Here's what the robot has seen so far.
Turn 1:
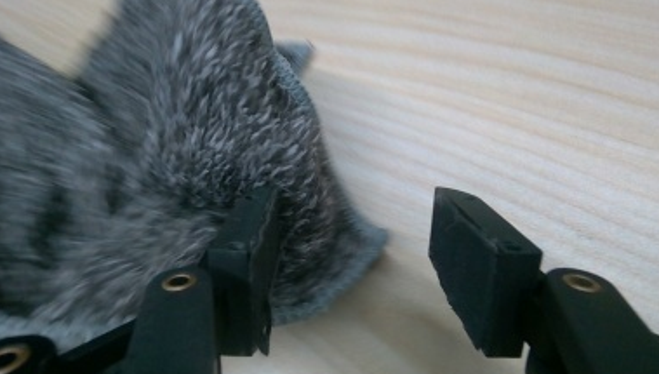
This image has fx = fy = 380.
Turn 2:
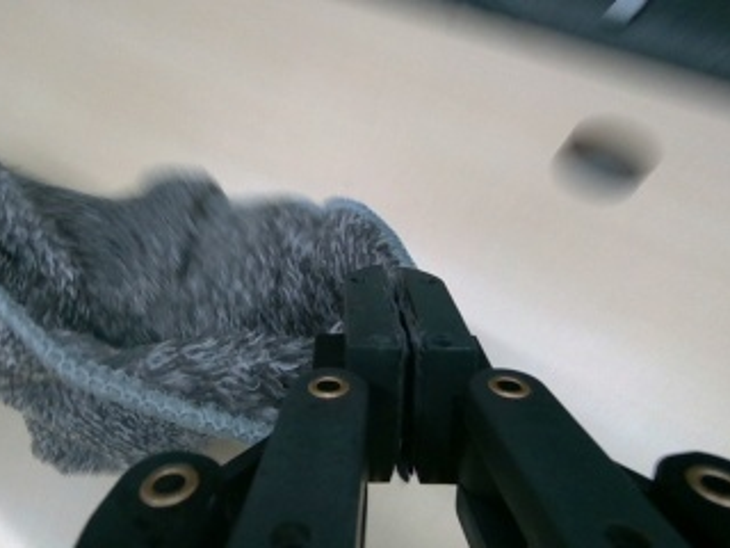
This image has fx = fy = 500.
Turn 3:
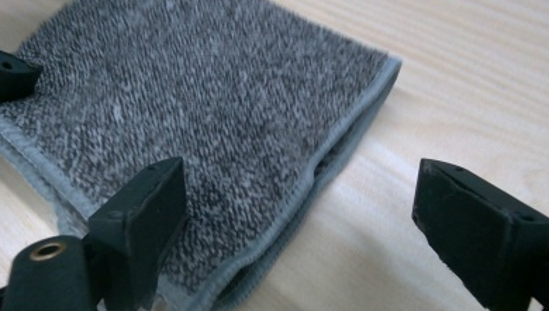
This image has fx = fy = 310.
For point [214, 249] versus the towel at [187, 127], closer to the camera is point [214, 249].
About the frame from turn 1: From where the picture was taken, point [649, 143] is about 0.132 meters away.
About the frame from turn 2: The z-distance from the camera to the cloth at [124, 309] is 0.219 meters.
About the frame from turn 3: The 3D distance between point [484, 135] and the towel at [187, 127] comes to 0.131 meters.
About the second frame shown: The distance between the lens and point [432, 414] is 0.081 meters.
